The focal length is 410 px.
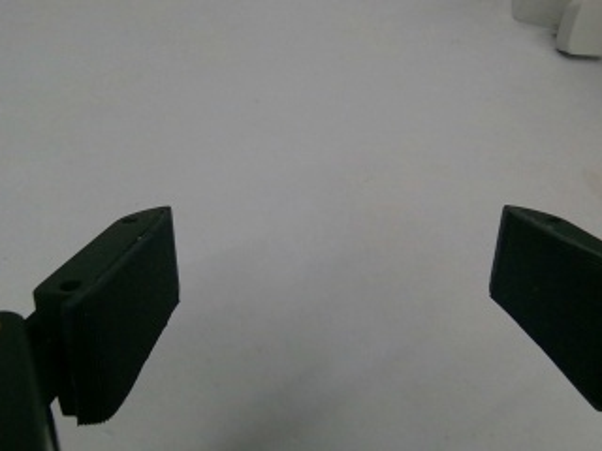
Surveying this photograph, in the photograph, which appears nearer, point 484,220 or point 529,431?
point 529,431

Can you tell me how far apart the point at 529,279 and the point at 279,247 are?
0.094 m

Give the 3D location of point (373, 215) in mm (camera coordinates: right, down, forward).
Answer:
(32, -5, 178)

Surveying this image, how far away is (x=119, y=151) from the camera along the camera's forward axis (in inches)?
7.30

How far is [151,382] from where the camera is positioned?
0.127m

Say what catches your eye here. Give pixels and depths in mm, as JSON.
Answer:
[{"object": "white plug", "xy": [591, 23], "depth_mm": 270}, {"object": "bare white table", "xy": [305, 121], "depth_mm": 213}]

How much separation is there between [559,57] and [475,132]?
13.0 cm

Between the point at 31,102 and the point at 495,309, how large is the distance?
0.231 metres

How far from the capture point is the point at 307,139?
0.203 m

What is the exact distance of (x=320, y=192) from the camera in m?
0.183

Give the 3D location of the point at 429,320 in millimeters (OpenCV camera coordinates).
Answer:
(48, 35, 150)

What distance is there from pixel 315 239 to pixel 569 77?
0.754ft

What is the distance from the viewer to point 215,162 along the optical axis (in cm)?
18.8

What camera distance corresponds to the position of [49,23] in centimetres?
24.2

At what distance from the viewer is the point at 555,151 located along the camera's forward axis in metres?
0.220

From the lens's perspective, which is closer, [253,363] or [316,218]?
[253,363]

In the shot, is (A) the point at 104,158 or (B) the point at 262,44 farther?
(B) the point at 262,44

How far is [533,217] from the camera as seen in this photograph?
9.2 centimetres
